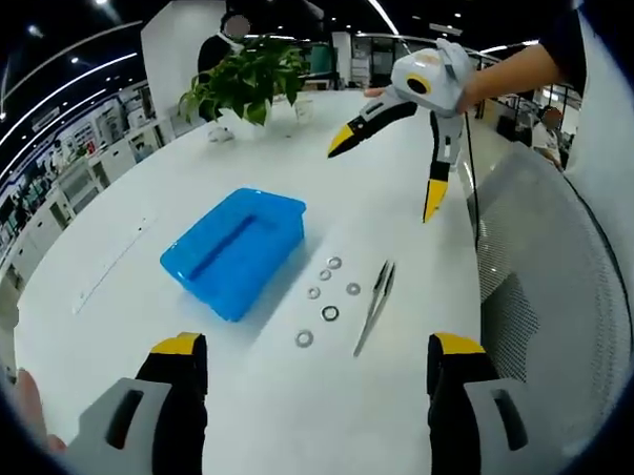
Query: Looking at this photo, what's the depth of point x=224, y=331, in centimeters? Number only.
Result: 20.9
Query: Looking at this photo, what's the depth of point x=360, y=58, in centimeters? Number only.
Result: 446.1
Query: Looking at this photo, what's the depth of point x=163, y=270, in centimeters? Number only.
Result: 27.3
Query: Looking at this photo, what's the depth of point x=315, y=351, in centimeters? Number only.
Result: 19.2
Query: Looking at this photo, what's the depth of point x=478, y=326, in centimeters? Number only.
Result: 18.3
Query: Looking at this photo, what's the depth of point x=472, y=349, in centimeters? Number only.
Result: 7.6
